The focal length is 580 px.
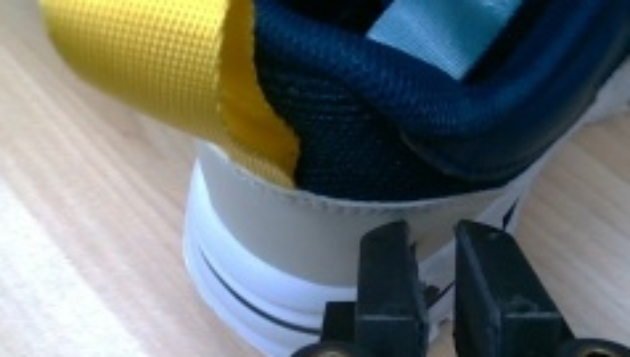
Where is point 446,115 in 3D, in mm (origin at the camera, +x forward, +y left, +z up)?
(69, -16, 8)

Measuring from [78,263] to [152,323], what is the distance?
0.097 feet

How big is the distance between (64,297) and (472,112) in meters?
0.141

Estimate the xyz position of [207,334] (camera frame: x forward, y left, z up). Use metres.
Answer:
(0.162, 0.029, -0.044)

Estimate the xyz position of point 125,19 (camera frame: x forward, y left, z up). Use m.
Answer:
(0.066, 0.020, 0.017)

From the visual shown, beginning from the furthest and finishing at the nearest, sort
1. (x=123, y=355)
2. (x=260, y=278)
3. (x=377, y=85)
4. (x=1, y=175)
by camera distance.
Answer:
(x=1, y=175), (x=123, y=355), (x=260, y=278), (x=377, y=85)

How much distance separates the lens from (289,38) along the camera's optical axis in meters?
0.067

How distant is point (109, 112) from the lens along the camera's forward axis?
0.192 metres

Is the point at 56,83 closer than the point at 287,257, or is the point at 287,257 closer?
the point at 287,257

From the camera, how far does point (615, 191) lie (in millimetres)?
164

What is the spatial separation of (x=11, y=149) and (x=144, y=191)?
0.148ft

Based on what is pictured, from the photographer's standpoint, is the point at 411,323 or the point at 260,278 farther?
the point at 260,278

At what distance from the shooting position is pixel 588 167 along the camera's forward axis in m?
0.167

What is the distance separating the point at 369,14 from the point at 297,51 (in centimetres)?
5.2

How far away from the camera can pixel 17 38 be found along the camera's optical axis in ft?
0.678

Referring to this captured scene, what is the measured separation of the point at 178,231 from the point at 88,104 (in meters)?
0.054

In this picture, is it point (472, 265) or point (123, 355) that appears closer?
point (472, 265)

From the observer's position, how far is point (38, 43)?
20.5 cm

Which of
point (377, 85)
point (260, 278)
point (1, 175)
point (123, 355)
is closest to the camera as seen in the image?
point (377, 85)

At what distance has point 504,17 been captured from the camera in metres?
0.096

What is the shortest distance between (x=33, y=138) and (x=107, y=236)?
0.138ft

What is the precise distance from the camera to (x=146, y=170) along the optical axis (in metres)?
0.184

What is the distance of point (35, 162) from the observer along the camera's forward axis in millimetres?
189
